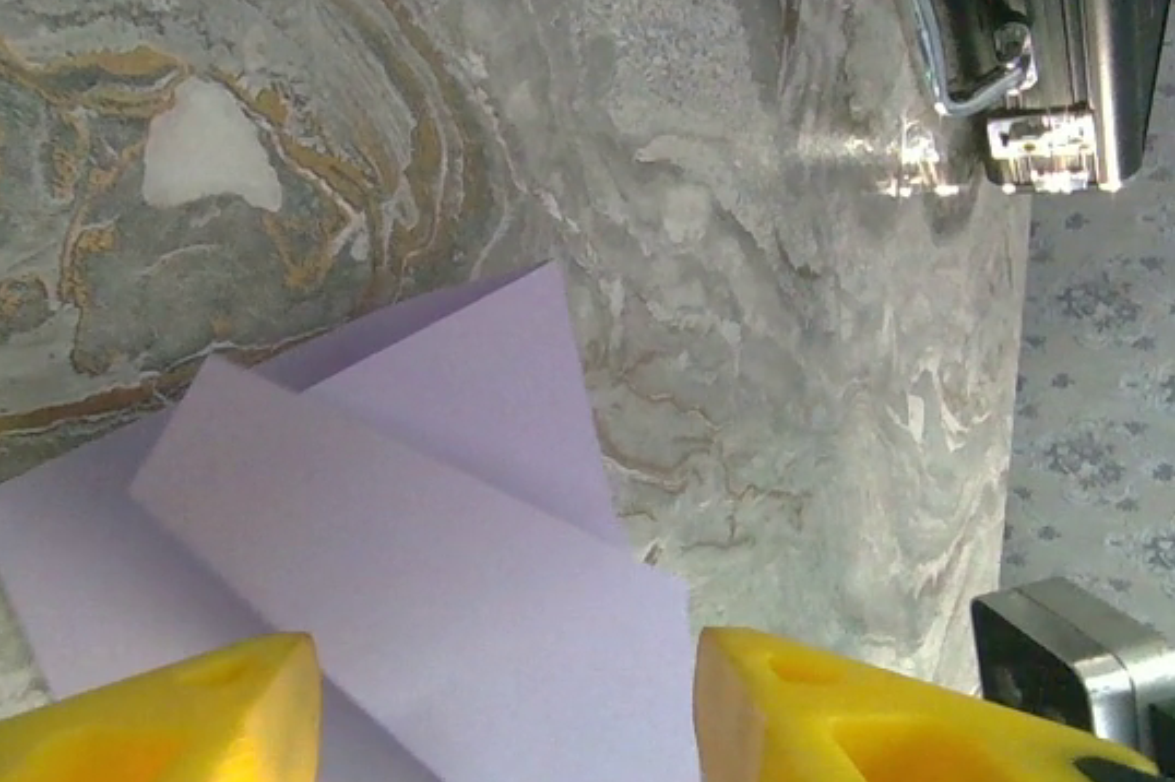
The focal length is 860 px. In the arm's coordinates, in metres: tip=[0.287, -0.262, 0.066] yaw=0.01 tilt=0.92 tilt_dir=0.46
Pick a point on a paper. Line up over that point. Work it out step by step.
Paper: pixel (114, 599)
Where the gripper would land: (237, 572)
Gap right in the image ≈ -0.018 m
Gap up in the image ≈ 0.001 m
Image right, in the arm's axes = (cos(yaw), sin(yaw)) = (cos(0.01), sin(0.01)) = (1.000, 0.010)
Image up, in the arm's axes = (-sin(yaw), cos(yaw)) = (-0.010, 1.000)
Move = gap right × image right + gap up × image up = -0.018 × (1.000, 0.010) + 0.001 × (-0.010, 1.000) = (-0.018, 0.001) m
New position = tip + move = (0.287, -0.262) + (-0.018, 0.001) = (0.269, -0.261) m
Distance to move = √((-0.018)² + 0.001²) = 0.018 m
Lined up before the move (within 0.02 m)? 0.018 < 0.02, so yes
